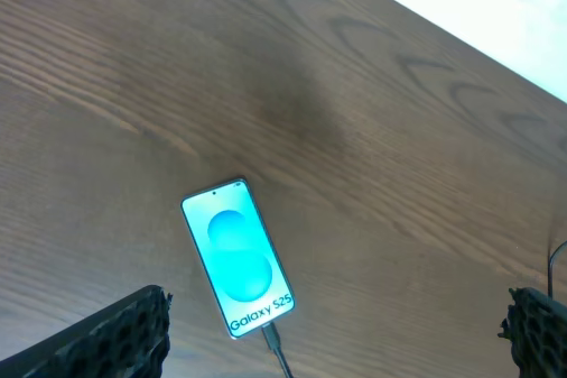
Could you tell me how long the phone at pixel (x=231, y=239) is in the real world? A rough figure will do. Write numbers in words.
one hundred forty-four millimetres
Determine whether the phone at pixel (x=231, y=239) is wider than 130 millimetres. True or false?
false
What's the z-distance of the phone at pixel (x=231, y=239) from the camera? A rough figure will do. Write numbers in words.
three hundred sixty-four millimetres
